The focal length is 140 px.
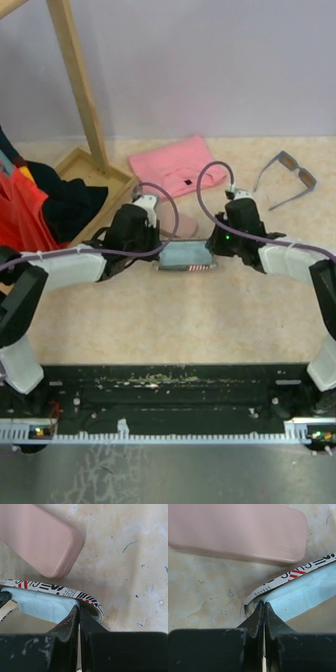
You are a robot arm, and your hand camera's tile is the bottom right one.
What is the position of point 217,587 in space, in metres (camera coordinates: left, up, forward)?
(0.043, 0.001, 0.177)

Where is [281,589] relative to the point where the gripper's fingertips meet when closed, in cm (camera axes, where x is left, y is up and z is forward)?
(-1.9, 1.8, 0.0)

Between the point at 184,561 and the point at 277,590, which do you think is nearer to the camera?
the point at 277,590

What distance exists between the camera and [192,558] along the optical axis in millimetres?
173

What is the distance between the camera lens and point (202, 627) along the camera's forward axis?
0.17m

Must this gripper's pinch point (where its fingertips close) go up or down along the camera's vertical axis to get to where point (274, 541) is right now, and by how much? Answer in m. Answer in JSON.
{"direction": "up", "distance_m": 0.074}

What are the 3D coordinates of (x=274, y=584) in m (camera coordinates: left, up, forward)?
(-0.023, 0.003, 0.136)

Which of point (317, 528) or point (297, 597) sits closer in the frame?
point (297, 597)

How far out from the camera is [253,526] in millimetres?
154

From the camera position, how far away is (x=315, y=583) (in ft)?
0.56

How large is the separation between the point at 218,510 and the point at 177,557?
0.07 metres

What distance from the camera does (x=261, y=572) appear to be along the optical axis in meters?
0.19

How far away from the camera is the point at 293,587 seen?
156mm

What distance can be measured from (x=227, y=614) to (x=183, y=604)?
2.10 inches

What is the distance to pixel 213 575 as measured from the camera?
17.7cm

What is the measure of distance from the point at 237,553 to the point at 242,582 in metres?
0.04

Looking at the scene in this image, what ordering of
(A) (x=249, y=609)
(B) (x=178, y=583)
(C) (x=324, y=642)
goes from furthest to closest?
(B) (x=178, y=583), (A) (x=249, y=609), (C) (x=324, y=642)

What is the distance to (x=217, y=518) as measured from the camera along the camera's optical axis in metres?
0.15

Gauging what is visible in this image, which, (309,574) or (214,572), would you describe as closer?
(309,574)

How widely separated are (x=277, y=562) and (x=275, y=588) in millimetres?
38

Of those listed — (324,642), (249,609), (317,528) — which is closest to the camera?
(324,642)

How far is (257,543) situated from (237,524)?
30 mm

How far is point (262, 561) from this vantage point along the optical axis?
0.17 meters

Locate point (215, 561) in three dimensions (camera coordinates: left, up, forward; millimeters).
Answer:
(46, 34, 177)

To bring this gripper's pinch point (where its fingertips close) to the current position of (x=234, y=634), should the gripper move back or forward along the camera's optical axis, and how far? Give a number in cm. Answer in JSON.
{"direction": "back", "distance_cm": 11.4}

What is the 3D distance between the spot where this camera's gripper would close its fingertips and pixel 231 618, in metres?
0.05

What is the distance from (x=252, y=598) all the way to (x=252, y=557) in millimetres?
51
